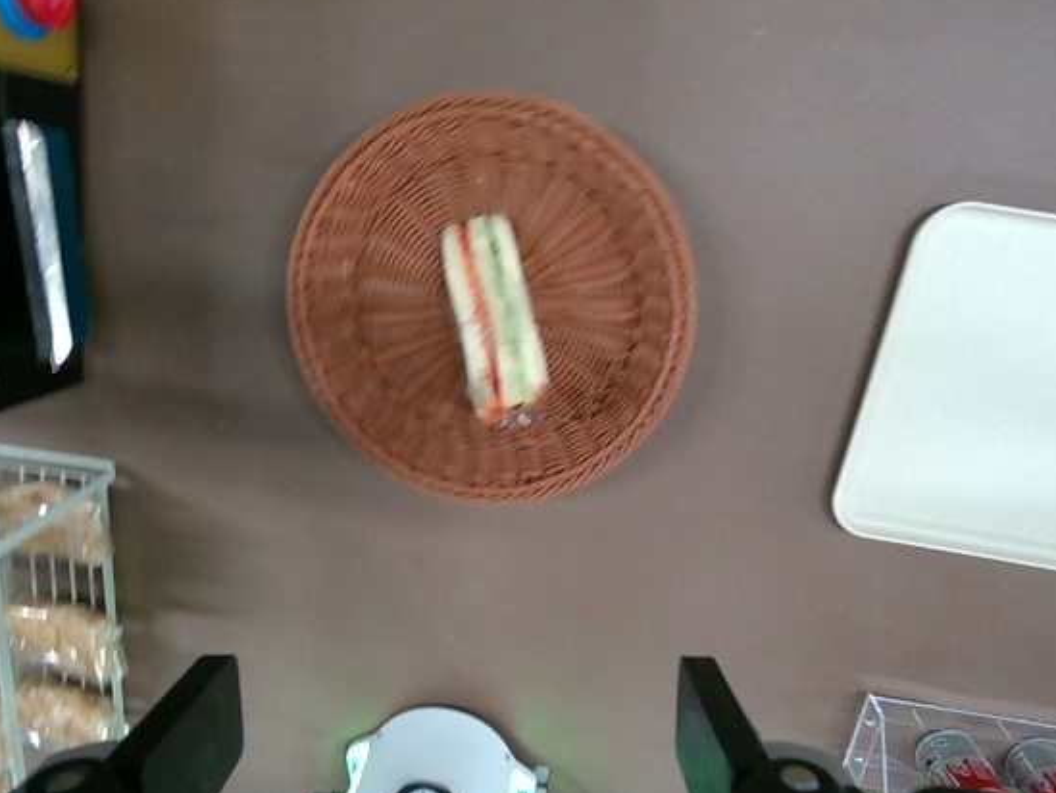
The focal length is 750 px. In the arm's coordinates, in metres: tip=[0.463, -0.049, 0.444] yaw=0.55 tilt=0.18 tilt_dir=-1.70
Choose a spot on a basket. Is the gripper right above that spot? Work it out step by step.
Basket: at (381, 189)
Going straight down, the gripper lands at: (565, 328)
Gap right in the picture ≈ -0.133 m
Gap up in the picture ≈ 0.103 m
Picture right, in the arm's axes = (cos(yaw), sin(yaw)) = (cos(0.55), sin(0.55)) = (0.853, 0.523)
Picture up, in the arm's axes = (-sin(yaw), cos(yaw)) = (-0.523, 0.853)
Move = gap right * picture right + gap up * picture up = -0.133 * (0.853, 0.523) + 0.103 * (-0.523, 0.853) = (-0.167, 0.018) m
Target = tip + move = (0.463, -0.049) + (-0.167, 0.018) = (0.296, -0.031) m
Distance to move = sqrt((-0.167)^2 + 0.018^2) = 0.168 m
Lined up (within 0.02 m)? 0.168 >= 0.02, so no
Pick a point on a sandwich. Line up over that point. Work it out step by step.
Sandwich: at (491, 318)
Going straight down, the gripper lands at: (565, 328)
Gap right in the picture ≈ -0.045 m
Gap up in the picture ≈ 0.020 m
Picture right, in the arm's axes = (cos(yaw), sin(yaw)) = (cos(0.55), sin(0.55)) = (0.853, 0.523)
Picture up, in the arm's axes = (-sin(yaw), cos(yaw)) = (-0.523, 0.853)
Move = gap right * picture right + gap up * picture up = -0.045 * (0.853, 0.523) + 0.020 * (-0.523, 0.853) = (-0.049, -0.006) m
Target = tip + move = (0.463, -0.049) + (-0.049, -0.006) = (0.414, -0.055) m
Distance to move = sqrt((-0.049)^2 + (-0.006)^2) = 0.049 m
Lined up before moving (within 0.02 m)? 0.049 >= 0.02, so no
